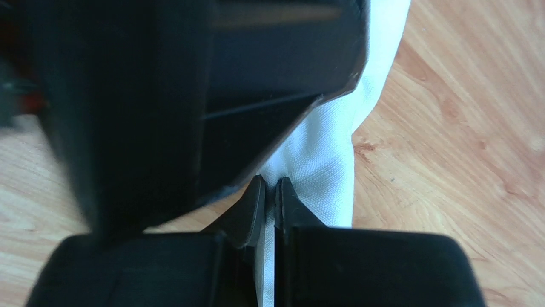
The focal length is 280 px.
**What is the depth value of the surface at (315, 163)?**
135 mm

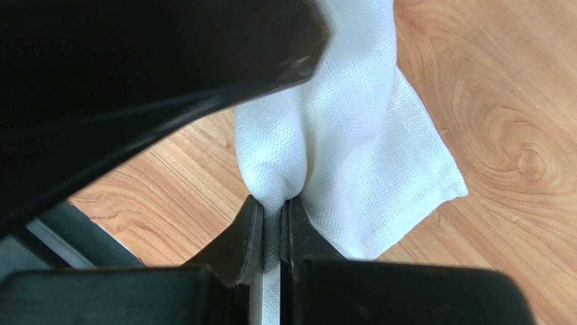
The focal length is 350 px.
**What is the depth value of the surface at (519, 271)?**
168 mm

